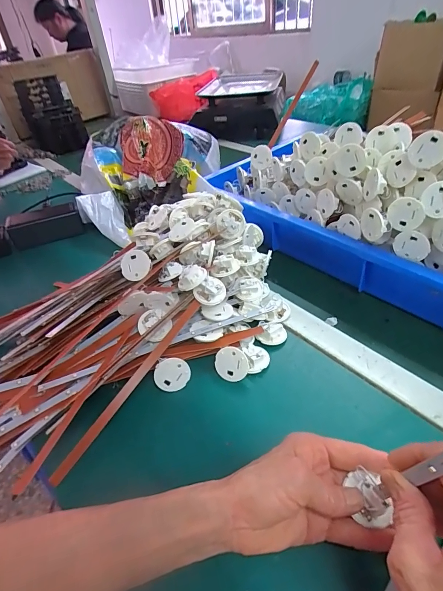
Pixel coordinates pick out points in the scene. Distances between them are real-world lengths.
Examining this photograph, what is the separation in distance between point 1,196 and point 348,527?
39.83 inches

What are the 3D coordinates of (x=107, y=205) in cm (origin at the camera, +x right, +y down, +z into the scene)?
(-21.8, -17.2, 65.2)

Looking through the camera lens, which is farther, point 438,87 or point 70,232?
point 438,87

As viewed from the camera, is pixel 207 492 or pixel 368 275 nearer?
pixel 207 492

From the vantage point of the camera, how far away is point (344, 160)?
0.437 metres

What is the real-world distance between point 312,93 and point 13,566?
103.30 inches

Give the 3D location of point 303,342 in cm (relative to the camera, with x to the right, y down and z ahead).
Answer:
(10.1, 5.8, 42.0)

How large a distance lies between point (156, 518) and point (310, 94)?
2.559 metres

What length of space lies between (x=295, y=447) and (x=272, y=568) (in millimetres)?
88

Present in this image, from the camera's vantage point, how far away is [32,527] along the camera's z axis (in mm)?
242

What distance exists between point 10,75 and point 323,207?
1.512m

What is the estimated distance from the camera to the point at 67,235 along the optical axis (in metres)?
0.677

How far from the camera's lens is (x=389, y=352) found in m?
0.397

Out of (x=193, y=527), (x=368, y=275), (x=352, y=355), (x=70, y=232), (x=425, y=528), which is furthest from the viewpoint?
(x=70, y=232)

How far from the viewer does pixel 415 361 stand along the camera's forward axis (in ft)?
1.254

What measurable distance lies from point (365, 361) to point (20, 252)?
0.640 meters

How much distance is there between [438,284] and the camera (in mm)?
379

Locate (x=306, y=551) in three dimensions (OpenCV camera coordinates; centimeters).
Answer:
(6.3, 19.0, 25.3)

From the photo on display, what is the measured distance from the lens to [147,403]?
0.373 meters

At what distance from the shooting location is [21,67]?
4.338 ft

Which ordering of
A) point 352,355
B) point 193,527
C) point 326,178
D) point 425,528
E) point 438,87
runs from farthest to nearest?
1. point 438,87
2. point 326,178
3. point 352,355
4. point 193,527
5. point 425,528

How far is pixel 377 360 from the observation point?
0.385 metres

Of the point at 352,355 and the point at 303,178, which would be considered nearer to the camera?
the point at 352,355
